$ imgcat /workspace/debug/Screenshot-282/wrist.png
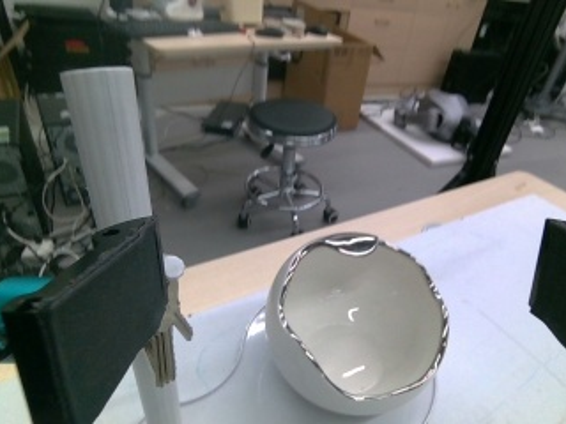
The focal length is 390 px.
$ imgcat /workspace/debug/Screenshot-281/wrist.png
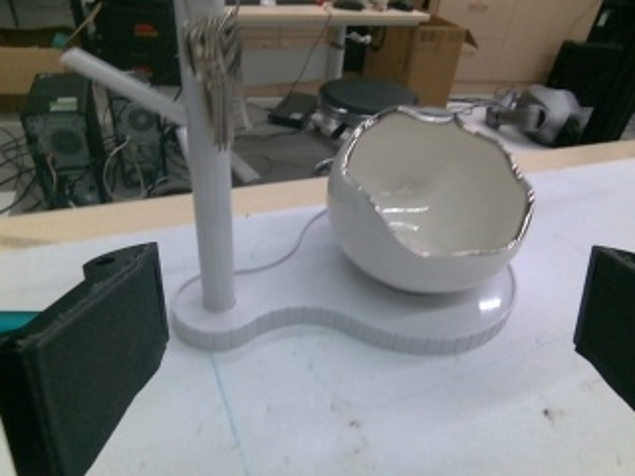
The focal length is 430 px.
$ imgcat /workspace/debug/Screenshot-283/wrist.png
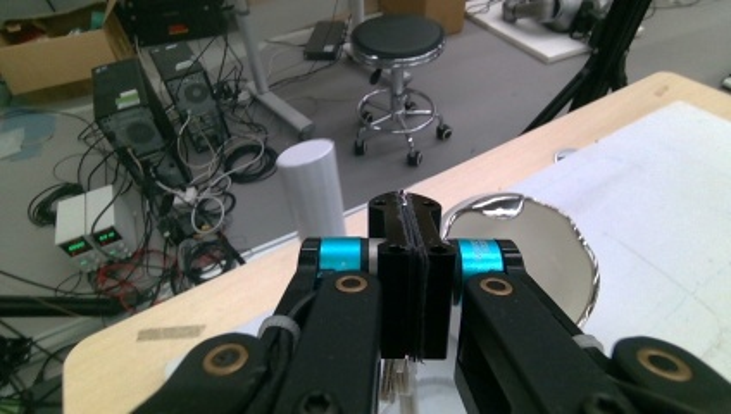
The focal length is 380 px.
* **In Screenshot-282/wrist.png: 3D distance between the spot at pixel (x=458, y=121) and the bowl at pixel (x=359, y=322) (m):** 2.25
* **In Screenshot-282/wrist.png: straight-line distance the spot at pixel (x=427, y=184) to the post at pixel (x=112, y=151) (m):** 2.05
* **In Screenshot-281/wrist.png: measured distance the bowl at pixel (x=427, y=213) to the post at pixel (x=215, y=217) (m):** 0.18
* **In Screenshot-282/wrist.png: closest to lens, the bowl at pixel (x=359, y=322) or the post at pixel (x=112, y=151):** post
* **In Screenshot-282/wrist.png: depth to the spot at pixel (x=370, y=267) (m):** 0.32
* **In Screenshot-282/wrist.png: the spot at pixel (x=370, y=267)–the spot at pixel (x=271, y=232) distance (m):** 1.24
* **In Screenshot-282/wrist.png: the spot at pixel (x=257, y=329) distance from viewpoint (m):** 0.35
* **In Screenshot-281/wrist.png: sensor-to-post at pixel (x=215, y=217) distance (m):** 0.23
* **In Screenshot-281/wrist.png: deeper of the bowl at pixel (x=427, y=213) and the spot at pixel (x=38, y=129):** spot at pixel (x=38, y=129)
